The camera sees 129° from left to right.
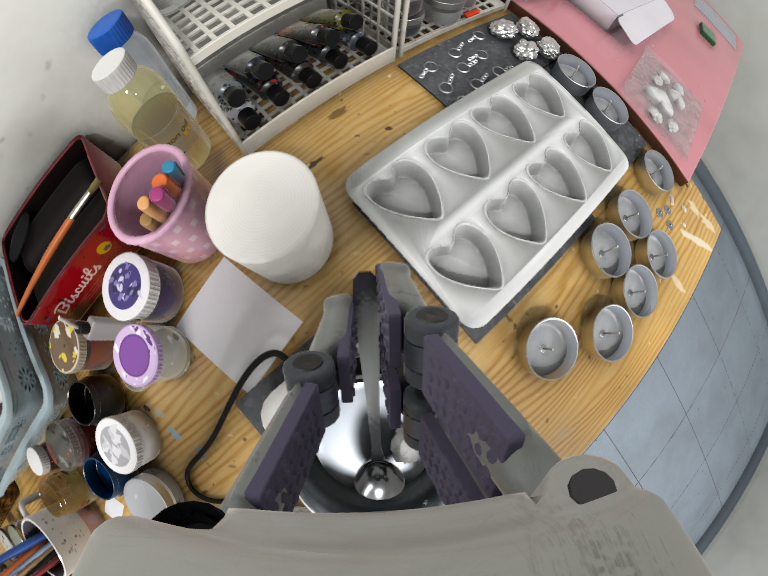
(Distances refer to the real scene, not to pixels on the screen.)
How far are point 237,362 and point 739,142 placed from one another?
2033 millimetres

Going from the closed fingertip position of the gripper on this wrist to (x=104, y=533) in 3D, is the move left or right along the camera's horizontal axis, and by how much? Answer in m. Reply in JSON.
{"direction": "left", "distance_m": 0.030}

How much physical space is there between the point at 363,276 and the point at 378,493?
14.7 centimetres

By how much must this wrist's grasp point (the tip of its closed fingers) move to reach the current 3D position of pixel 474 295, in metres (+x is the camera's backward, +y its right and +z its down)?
(-0.146, 0.081, -0.011)

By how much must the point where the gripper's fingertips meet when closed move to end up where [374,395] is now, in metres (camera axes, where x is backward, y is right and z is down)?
(-0.020, 0.002, 0.032)

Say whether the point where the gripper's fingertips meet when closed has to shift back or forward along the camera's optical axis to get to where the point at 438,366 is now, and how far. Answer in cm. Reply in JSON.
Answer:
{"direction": "back", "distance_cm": 5.6}

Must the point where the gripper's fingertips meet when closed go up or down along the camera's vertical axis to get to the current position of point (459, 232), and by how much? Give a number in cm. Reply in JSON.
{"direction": "up", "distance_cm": 6.6}

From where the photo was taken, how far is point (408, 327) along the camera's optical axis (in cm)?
8.7

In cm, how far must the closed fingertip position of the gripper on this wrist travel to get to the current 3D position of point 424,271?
15.4

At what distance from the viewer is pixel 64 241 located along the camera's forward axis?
239 millimetres

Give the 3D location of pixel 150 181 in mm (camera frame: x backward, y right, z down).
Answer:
(-246, -210, -96)

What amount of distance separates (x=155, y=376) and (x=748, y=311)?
2.434m

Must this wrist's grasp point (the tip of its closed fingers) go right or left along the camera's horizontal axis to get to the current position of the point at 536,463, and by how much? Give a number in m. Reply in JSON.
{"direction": "right", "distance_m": 0.032}

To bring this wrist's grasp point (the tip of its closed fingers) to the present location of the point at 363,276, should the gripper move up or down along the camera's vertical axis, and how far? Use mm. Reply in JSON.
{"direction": "up", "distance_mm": 21}

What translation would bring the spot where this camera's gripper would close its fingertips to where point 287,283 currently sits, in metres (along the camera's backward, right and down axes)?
(-0.166, -0.080, -0.021)

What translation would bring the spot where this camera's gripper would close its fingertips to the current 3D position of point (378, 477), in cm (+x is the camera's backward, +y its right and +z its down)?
(-5.7, 0.3, 9.9)

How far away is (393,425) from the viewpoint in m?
0.108

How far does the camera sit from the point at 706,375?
1.073 metres

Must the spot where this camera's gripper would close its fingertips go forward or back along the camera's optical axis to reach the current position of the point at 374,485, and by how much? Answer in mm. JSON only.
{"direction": "forward", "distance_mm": 59}

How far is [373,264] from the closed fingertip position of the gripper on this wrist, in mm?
179
